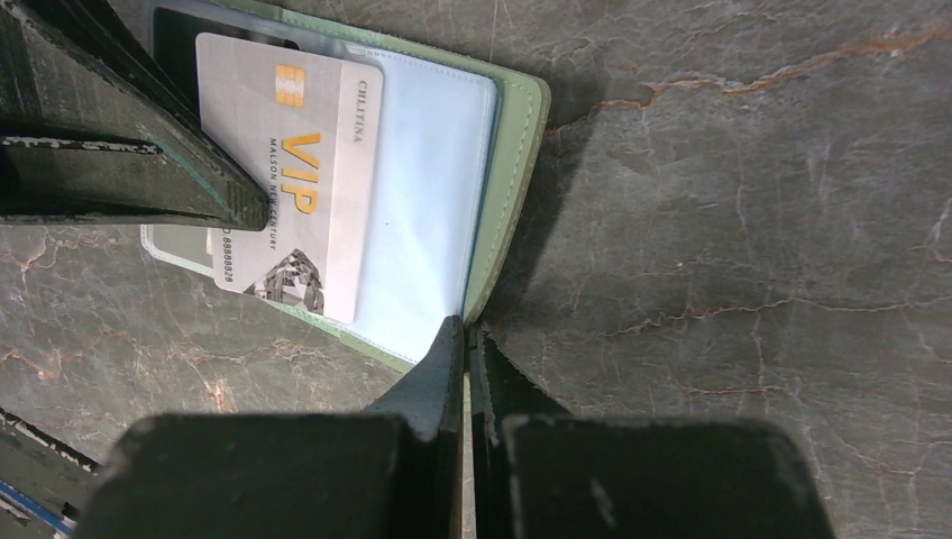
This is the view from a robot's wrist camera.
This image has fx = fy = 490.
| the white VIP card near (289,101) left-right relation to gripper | left |
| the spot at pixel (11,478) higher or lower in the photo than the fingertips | lower |
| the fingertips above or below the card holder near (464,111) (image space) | below |
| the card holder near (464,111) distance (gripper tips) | 6 cm |
